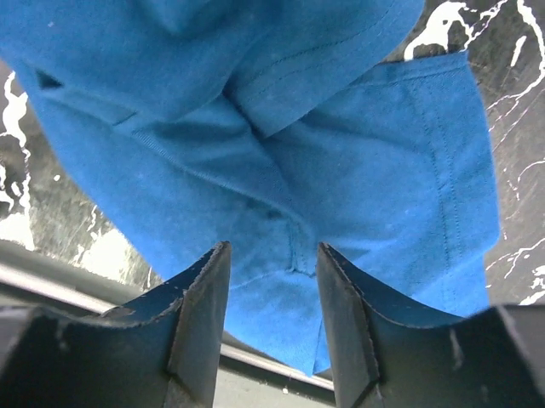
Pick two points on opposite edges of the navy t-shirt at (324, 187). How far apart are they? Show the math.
Real size ≈ 18.7 cm
Edges: (81, 187), (496, 187)
Size in pixels = 496 - 81 = 415 px
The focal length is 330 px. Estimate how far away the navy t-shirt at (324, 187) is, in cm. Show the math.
Distance = focal length * real size / size in pixels = 330 * 18.7 / 415 = 14.9 cm
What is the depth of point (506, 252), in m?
0.18
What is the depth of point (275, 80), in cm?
12.6
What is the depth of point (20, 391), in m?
0.03
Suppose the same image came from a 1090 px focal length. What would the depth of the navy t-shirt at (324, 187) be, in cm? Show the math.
Distance = focal length * real size / size in pixels = 1090 * 18.7 / 415 = 49.1 cm
